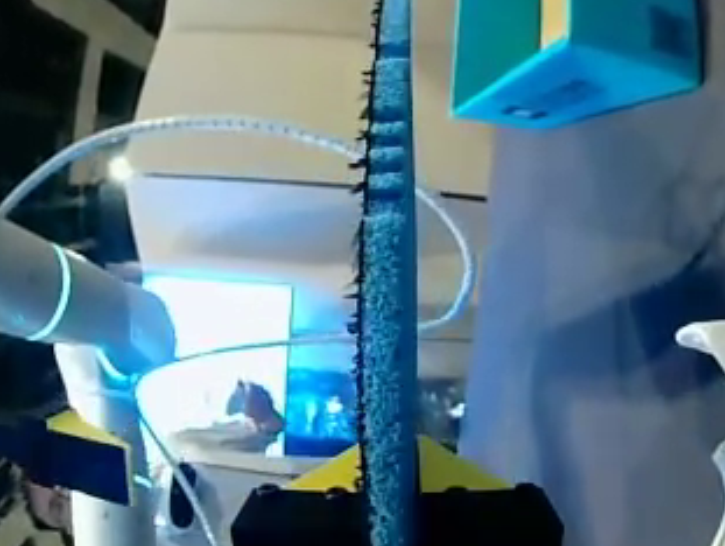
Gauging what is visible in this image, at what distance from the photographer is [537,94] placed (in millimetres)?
474

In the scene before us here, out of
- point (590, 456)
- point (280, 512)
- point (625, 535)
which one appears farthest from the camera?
point (590, 456)

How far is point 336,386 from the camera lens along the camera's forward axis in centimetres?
226.7

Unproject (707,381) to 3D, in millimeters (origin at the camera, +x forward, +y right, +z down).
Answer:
(319, 277, 91)

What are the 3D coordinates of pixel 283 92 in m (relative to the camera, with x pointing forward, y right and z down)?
(1.815, -0.318, -0.703)

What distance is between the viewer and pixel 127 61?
4.62m

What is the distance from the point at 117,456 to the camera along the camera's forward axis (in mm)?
135

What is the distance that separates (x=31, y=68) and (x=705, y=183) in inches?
191.31

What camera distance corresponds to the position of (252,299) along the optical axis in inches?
75.84

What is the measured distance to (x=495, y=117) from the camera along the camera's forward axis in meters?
0.63

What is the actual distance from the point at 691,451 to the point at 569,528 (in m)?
0.24

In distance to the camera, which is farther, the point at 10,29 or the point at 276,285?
the point at 10,29

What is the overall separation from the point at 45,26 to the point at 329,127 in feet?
11.93

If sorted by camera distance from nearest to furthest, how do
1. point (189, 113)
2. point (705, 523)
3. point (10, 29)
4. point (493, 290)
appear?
1. point (705, 523)
2. point (493, 290)
3. point (189, 113)
4. point (10, 29)

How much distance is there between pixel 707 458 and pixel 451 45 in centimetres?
186.3

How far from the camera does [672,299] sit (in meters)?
0.38

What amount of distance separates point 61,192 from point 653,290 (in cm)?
522.4

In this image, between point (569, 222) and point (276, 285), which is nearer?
point (569, 222)

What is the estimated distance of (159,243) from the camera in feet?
6.44

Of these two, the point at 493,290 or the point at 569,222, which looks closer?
the point at 569,222

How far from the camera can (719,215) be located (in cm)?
31.8

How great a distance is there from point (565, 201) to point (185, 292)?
164.4cm

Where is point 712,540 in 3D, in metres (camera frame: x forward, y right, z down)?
(0.274, 0.273, 0.218)
